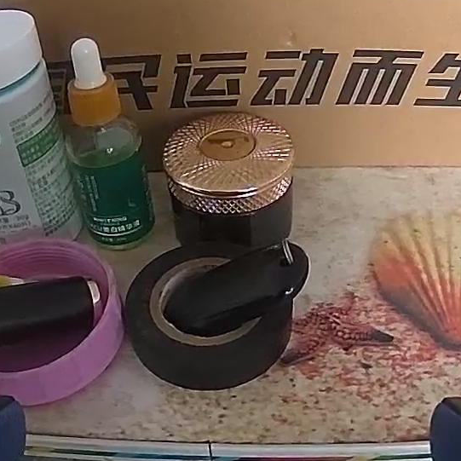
Estimate the true distance between the cardboard box at <355, 8> and the dropper bottle at <100, 139>.
Answer:
12.1 centimeters
To grasp the gold-lidded jar at <227, 165>, what opening width is needed?
Answer:
5.1 centimeters
is the dropper bottle at <100, 139> over 2 centimeters wide
Reply YES or NO.
Answer:
YES
Quick one: depth of the dropper bottle at <100, 139>?
Answer:
25.2 centimeters
